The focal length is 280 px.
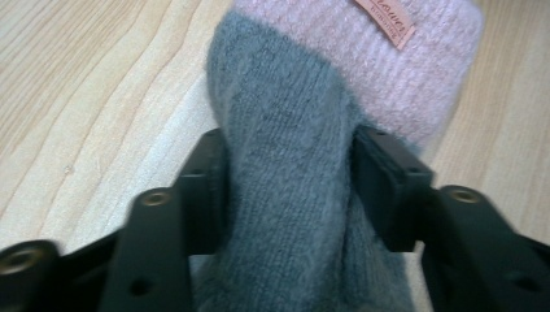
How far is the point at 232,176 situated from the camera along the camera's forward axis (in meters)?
0.086

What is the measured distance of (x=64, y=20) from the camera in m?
0.137

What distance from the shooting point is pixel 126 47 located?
13.3 cm

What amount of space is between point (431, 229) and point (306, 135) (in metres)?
0.040

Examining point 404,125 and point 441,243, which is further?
point 404,125

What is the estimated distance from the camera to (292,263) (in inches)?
3.07

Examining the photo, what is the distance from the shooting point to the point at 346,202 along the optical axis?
0.091 m

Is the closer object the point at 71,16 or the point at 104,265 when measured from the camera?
the point at 104,265

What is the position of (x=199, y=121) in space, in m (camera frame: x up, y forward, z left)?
(0.015, 0.122, 0.032)

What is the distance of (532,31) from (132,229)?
197mm

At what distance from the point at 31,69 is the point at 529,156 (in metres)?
0.226

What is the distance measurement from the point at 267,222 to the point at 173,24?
113mm

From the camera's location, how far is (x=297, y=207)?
80mm

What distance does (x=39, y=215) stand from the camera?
0.108 m

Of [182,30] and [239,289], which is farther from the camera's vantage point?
[182,30]

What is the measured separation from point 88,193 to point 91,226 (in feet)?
0.044

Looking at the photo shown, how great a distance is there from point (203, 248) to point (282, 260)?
0.022 metres

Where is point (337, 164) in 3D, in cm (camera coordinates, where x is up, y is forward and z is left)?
(-0.3, 8.6, -2.0)

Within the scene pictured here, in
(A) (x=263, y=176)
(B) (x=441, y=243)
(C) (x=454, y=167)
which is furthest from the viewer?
(C) (x=454, y=167)

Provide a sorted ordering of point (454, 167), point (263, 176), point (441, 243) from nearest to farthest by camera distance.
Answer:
1. point (441, 243)
2. point (263, 176)
3. point (454, 167)

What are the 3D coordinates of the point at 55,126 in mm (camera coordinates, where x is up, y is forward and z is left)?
(12, 120, 94)

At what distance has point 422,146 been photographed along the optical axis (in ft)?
0.355

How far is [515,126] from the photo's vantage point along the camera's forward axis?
12.5 cm
